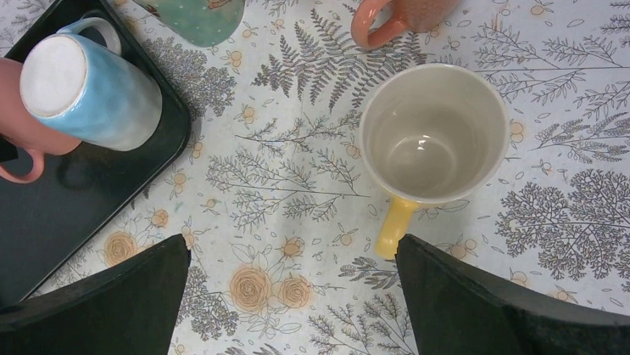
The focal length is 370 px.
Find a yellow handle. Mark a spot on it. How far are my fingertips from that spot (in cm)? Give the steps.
Where the fingertips would meet: at (291, 243), depth ≈ 14.9 cm
Yellow handle: at (403, 206), depth ≈ 21.6 cm
Forward = object depth − fingertip depth = 21.6 − 14.9 = 6.7 cm
Right of the fingertips ≈ 6.5 cm
Down from the fingertips ≈ -1.3 cm
Distance = √(forward² + right² + down²) = √(6.7² + 6.5² + (-1.3)²) = 9.4 cm
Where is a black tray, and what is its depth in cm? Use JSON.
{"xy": [11, 228], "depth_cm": 41.5}
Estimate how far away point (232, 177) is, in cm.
34.7
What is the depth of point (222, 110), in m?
0.357
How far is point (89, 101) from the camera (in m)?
0.296
